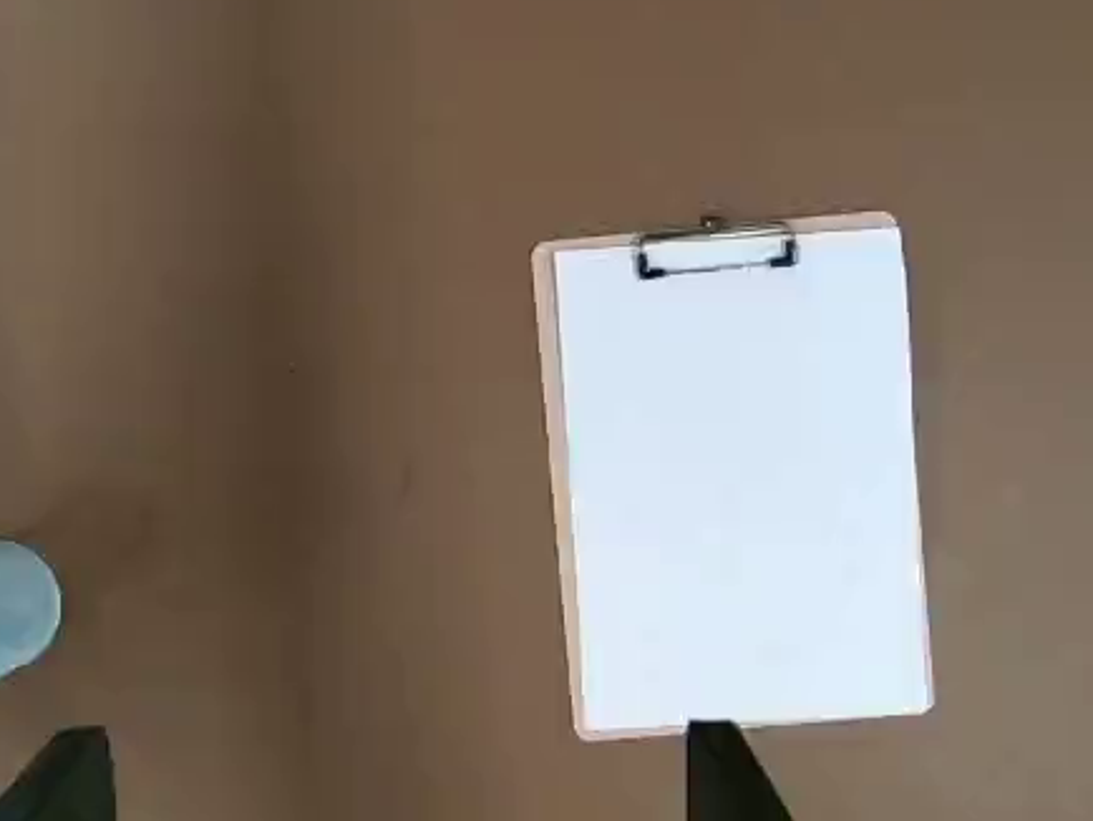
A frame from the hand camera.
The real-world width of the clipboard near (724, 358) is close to 0.222 m.
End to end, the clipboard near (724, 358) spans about 0.313 m.
